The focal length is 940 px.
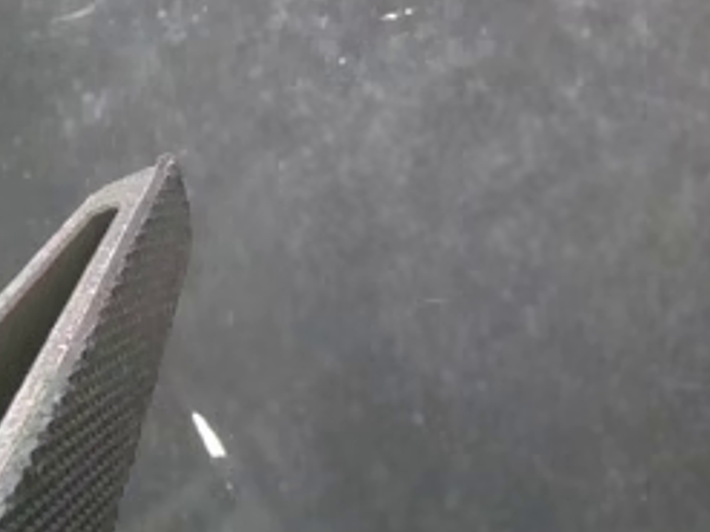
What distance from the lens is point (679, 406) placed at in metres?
0.239

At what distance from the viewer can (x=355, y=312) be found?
280mm

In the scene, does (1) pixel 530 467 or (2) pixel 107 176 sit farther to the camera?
(2) pixel 107 176

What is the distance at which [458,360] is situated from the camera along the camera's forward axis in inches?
10.41

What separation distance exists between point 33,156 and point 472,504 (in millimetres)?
196

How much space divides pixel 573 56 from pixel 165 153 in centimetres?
13.9

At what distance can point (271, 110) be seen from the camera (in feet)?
1.022

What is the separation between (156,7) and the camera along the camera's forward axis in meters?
0.340

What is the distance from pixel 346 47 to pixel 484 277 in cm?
9.4

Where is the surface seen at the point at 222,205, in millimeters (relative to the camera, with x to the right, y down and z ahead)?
(-42, -20, 307)

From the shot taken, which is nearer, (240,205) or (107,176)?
(240,205)

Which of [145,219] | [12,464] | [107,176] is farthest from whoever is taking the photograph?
[107,176]

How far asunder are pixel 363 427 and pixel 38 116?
0.551 ft

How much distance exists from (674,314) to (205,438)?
0.141 meters

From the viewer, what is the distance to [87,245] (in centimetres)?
12.0

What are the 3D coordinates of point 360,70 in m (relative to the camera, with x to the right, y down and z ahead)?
(0.003, -0.064, 0.304)

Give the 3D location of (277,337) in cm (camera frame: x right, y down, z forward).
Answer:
(-2.3, 2.1, 28.6)

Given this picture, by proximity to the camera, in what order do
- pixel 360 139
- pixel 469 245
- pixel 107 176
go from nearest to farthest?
pixel 469 245
pixel 360 139
pixel 107 176

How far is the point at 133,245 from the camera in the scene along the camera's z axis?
12.0 centimetres

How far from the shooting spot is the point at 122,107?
332mm

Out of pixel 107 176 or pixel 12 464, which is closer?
pixel 12 464

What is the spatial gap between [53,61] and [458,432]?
0.665 feet

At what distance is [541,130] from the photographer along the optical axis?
0.904 feet
